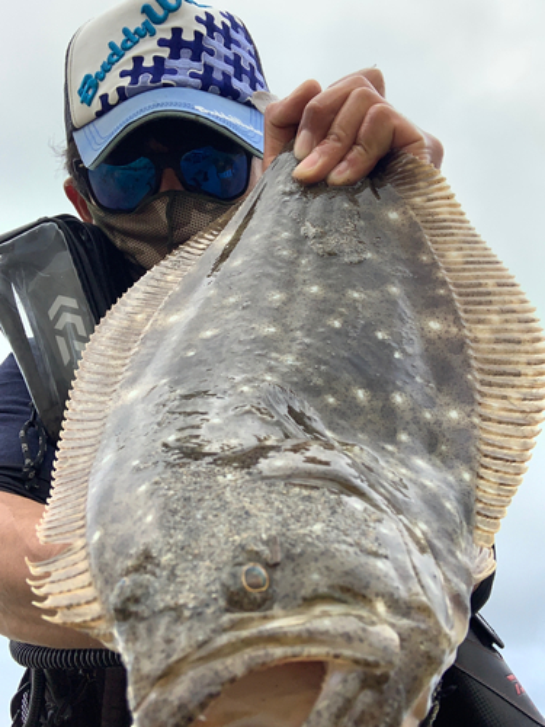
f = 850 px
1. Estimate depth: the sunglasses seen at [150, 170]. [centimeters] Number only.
72.1
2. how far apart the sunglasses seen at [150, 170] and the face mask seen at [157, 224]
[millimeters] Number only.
46
